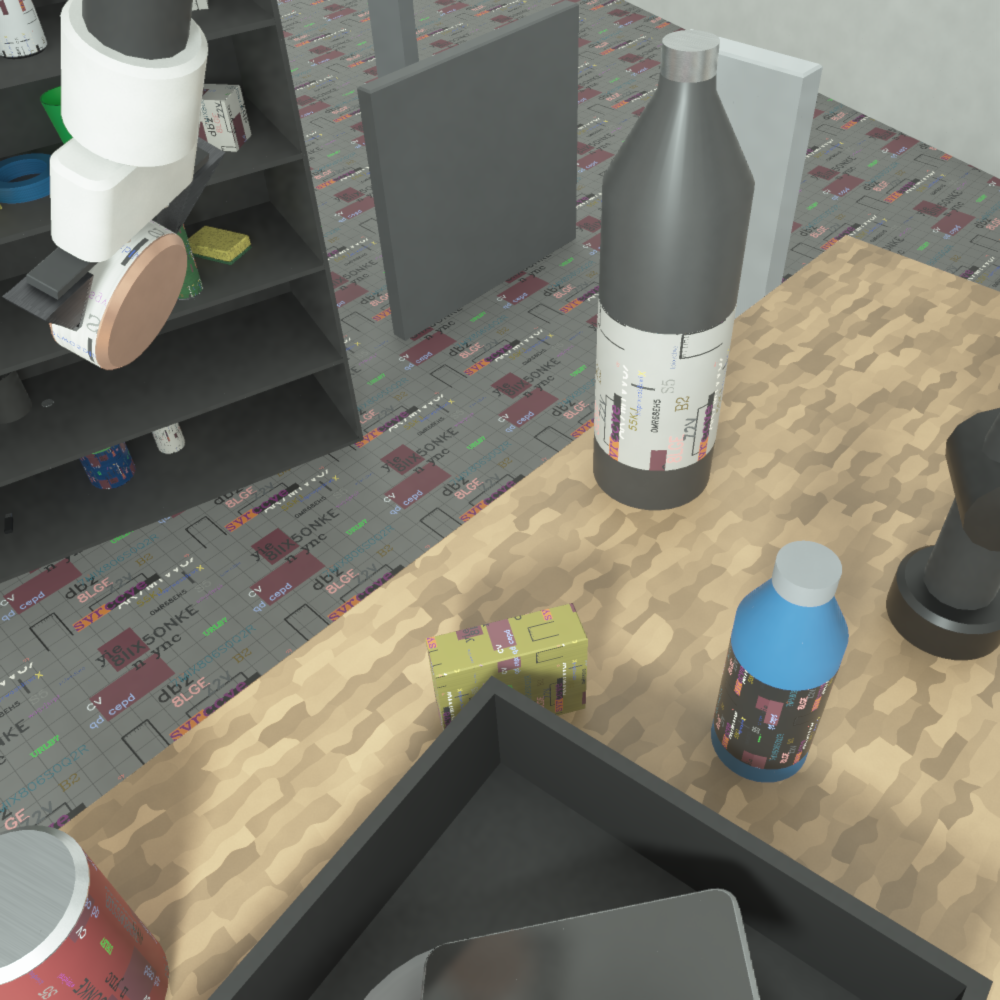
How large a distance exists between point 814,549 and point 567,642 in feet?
0.475

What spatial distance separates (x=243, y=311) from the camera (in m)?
1.913

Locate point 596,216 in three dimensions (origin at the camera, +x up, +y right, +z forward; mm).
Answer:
(754, 257, 2527)

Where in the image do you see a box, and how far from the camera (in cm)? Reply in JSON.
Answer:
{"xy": [514, 659], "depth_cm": 52.1}

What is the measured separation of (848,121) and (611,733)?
2799 millimetres

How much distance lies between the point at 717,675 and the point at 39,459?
4.586 feet

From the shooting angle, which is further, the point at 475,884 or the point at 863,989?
the point at 475,884

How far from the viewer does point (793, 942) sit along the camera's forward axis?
46.2 centimetres

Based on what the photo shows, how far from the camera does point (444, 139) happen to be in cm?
195.5

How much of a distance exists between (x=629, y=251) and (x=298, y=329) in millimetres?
1402

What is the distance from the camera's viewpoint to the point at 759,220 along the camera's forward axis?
153.7 centimetres

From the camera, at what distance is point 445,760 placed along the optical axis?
483 millimetres

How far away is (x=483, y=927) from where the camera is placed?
486 millimetres

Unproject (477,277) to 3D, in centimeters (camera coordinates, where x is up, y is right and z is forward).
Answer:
(52.5, -5.3, 224.1)

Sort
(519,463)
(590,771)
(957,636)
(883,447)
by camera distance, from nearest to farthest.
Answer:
(590,771)
(957,636)
(883,447)
(519,463)

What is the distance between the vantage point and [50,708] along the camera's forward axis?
1.518 metres

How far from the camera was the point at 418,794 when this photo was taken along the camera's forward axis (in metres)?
0.473

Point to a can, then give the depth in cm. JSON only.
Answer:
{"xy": [129, 299], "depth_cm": 49.9}

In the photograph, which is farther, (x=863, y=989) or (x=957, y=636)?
(x=957, y=636)
